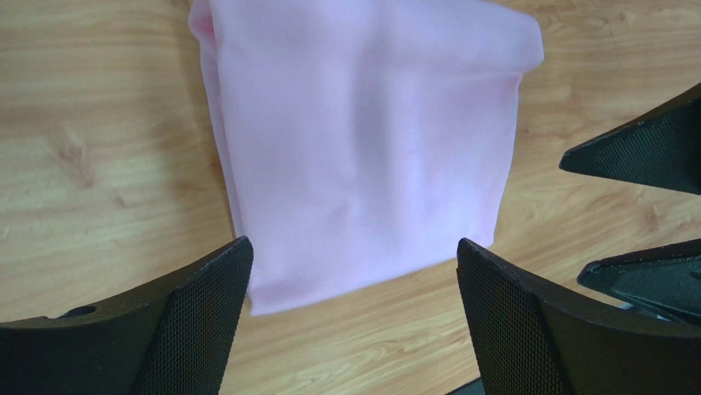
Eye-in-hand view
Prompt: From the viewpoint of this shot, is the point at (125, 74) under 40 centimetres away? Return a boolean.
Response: True

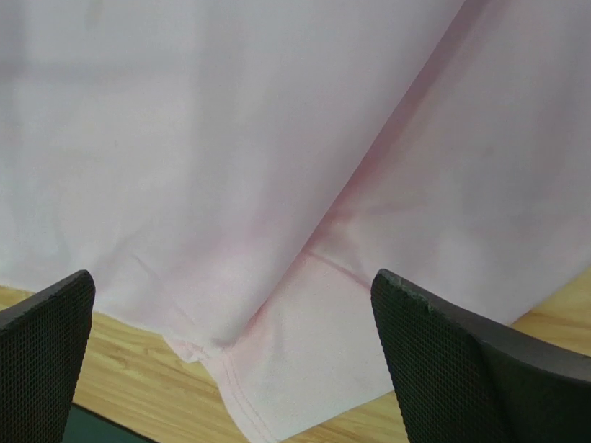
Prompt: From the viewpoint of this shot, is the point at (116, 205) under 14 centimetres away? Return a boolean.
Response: False

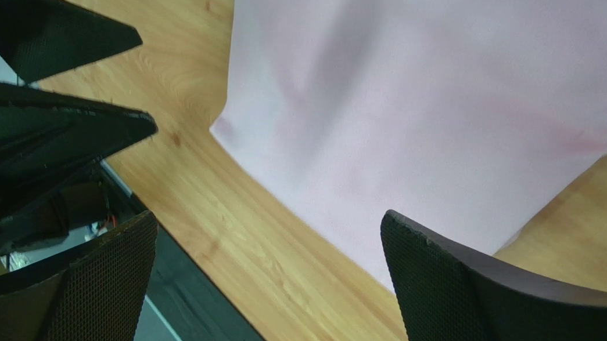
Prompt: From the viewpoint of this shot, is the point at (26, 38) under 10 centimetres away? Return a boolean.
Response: False

